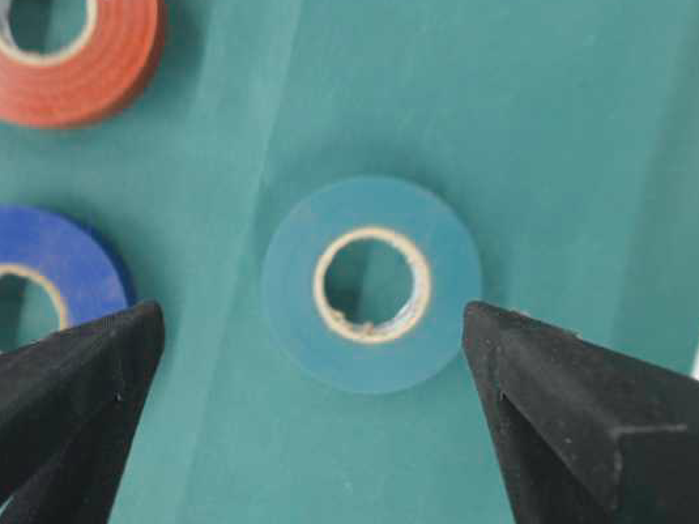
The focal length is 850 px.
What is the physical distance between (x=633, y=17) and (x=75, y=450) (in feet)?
0.773

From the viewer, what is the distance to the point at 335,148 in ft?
0.926

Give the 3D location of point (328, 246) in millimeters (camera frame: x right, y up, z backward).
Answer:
(-7, 5, -270)

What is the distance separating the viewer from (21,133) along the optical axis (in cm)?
27.6

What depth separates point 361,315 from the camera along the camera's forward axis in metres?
0.286

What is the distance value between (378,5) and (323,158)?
0.053 metres

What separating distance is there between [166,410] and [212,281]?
47 millimetres

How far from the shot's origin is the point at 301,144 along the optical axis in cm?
28.1

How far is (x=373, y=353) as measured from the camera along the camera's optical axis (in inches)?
10.71

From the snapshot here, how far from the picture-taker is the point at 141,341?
13.9 cm

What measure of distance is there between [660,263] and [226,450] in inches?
6.32

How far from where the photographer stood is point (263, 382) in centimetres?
28.6

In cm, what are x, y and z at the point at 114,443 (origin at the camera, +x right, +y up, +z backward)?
(-3.6, -2.8, -12.8)

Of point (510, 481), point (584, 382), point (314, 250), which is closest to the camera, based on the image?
point (584, 382)

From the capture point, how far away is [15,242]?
0.859 ft

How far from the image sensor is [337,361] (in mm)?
272

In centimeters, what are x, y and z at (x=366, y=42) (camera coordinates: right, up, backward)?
(0.6, 7.2, -28.1)

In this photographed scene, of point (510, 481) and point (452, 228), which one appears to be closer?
point (510, 481)

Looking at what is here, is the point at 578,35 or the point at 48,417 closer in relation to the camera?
the point at 48,417

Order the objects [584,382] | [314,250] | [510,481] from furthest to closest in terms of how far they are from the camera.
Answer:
[314,250] → [510,481] → [584,382]

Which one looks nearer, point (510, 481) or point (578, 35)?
point (510, 481)

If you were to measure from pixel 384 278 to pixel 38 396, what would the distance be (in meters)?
0.193

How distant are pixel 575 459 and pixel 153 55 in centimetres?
20.8
